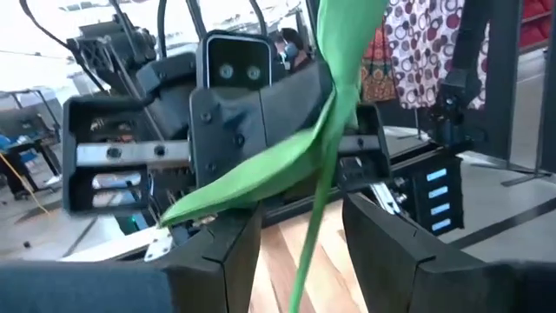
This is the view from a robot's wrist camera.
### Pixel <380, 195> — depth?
49.9 cm.

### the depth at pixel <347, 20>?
7.5 cm.

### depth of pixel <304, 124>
9.3 cm.

